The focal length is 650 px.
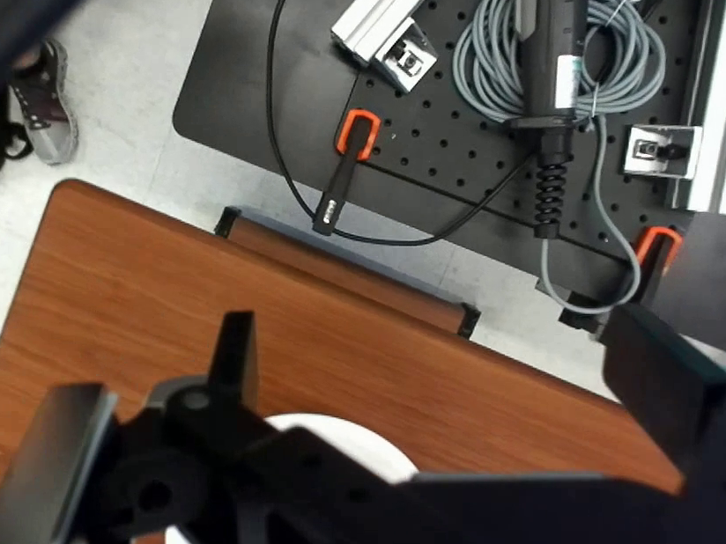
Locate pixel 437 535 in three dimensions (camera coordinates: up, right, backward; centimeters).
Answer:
(-3.0, 0.8, -7.5)

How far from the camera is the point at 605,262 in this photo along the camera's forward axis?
59.1 centimetres

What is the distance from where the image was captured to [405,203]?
0.593 metres

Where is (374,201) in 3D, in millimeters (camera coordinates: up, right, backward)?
(65, 10, -595)

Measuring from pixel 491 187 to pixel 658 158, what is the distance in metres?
0.139

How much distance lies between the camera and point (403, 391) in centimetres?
54.6

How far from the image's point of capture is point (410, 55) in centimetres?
56.1

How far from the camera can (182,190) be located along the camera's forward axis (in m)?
1.575

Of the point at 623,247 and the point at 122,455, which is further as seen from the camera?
the point at 623,247

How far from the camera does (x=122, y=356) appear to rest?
1.807 ft

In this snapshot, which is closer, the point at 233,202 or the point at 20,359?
the point at 20,359

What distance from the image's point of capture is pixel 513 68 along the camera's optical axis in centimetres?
55.8

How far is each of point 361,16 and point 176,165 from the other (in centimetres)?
112.7

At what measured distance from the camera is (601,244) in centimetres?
58.6

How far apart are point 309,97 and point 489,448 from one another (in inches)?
13.61

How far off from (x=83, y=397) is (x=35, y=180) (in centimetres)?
169.9

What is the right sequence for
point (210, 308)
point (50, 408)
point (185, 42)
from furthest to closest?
point (185, 42) → point (210, 308) → point (50, 408)

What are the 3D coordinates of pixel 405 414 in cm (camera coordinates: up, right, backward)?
(-11.9, 3.5, -54.8)

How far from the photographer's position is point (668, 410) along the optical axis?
139 mm

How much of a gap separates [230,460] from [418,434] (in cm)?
47.5

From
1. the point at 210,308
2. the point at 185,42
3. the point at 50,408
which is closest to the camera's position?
the point at 50,408

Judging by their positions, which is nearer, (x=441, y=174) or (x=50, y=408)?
(x=50, y=408)

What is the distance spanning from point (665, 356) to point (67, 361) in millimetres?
527
